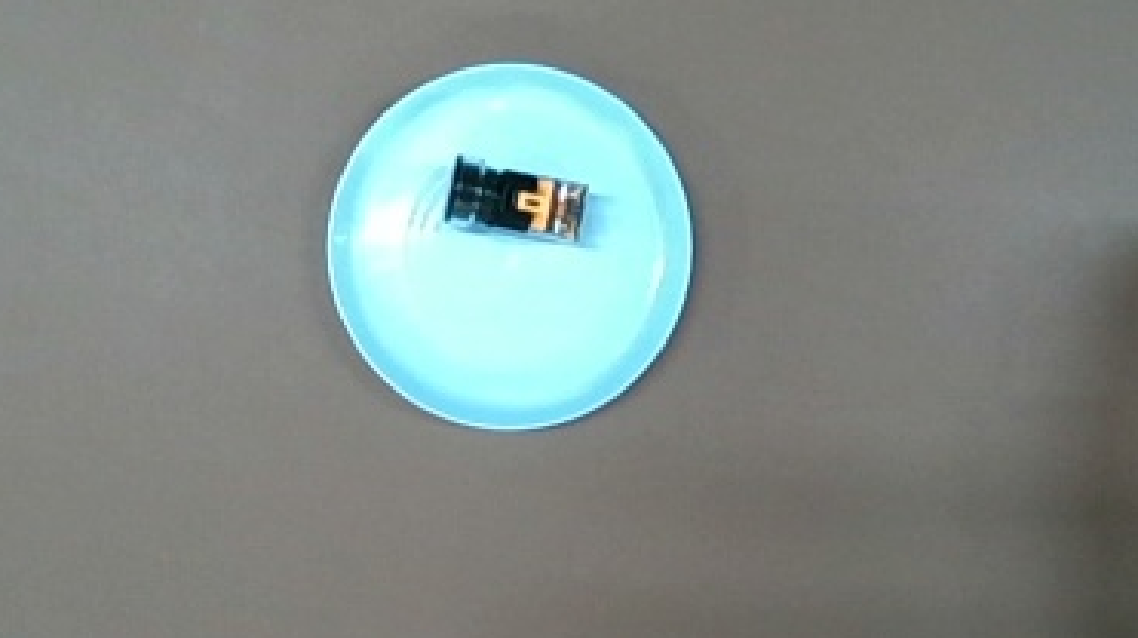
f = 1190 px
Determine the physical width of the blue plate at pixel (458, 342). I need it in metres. It's about 0.188 m across.
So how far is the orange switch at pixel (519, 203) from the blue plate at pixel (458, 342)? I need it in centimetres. About 8.2 cm.
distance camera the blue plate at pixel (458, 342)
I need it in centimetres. It's roughly 62.2 cm from the lens.
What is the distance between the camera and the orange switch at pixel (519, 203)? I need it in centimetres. Looks like 58.4 cm.
